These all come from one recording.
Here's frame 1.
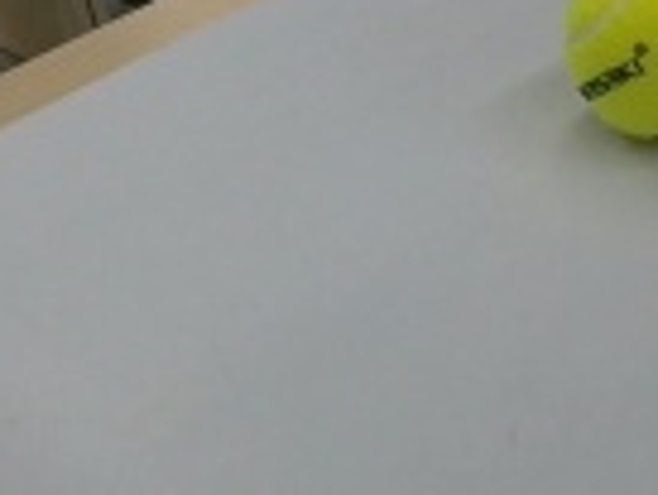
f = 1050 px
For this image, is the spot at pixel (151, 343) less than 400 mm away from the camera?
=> Yes.
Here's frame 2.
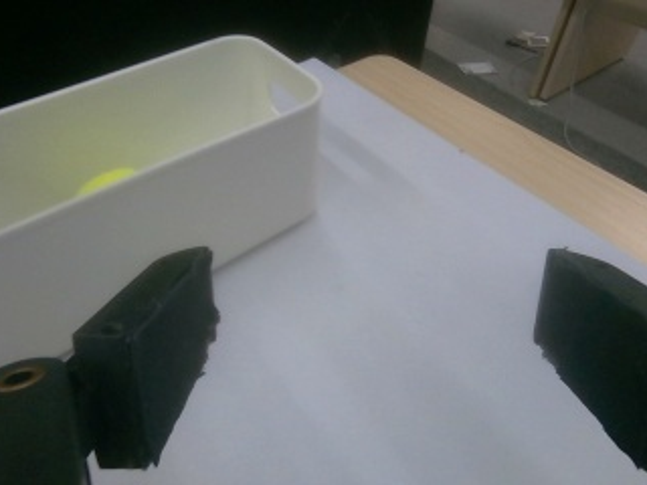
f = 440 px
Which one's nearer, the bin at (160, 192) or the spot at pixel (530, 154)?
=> bin at (160, 192)
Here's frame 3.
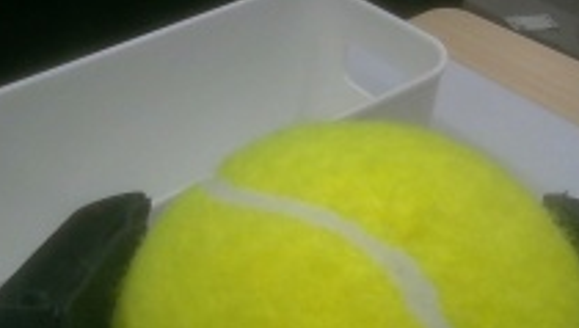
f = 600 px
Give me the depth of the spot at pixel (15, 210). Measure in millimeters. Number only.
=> 247
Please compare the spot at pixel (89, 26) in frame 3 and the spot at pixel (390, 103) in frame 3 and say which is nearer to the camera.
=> spot at pixel (390, 103) in frame 3
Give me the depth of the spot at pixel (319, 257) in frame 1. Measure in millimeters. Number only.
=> 335
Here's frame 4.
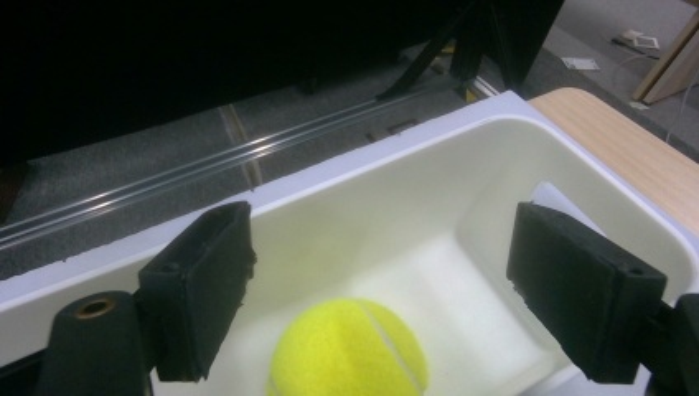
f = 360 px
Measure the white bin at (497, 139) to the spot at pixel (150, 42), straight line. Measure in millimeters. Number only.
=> 1005
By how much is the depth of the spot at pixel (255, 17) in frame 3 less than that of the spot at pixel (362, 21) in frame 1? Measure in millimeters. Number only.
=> 199
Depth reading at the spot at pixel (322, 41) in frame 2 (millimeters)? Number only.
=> 1342
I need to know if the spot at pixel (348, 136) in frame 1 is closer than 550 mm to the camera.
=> Yes.
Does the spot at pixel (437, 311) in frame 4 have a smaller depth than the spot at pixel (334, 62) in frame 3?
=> Yes.
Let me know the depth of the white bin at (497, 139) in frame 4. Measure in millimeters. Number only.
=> 175
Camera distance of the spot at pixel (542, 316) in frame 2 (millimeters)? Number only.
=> 92
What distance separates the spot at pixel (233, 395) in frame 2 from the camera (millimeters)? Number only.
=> 230
